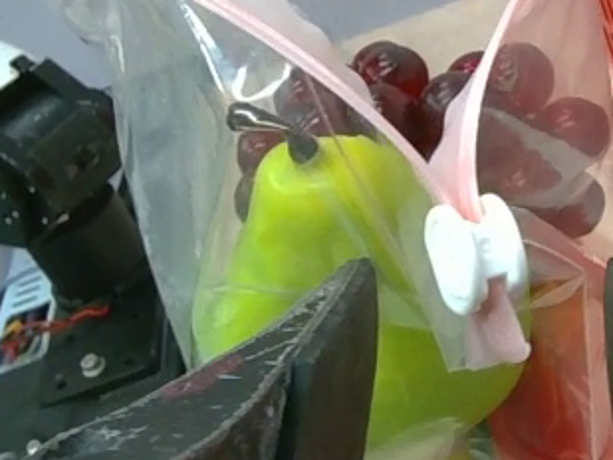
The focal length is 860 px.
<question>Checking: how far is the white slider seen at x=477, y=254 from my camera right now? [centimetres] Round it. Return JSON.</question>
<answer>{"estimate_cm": 12}</answer>
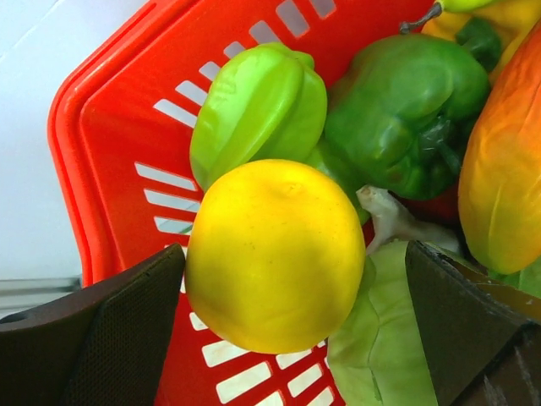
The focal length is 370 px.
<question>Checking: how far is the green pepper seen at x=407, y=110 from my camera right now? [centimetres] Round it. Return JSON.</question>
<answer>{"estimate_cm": 15}</answer>
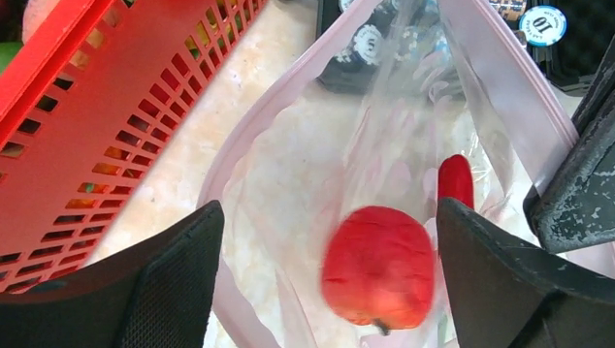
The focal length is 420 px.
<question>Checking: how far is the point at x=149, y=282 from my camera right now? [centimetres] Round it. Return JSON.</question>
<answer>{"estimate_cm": 9}</answer>
